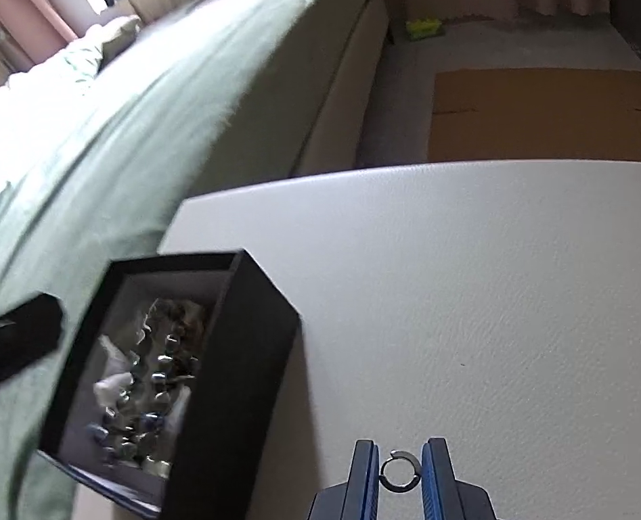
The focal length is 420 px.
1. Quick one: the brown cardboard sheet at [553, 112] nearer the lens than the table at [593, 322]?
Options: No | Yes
No
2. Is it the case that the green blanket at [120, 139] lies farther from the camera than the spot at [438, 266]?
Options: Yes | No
Yes
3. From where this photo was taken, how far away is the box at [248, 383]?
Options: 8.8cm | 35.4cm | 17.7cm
17.7cm
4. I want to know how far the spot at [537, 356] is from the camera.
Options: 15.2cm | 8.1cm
15.2cm
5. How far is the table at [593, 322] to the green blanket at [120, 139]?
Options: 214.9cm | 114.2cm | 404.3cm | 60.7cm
60.7cm
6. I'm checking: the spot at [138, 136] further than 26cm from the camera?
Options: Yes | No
Yes
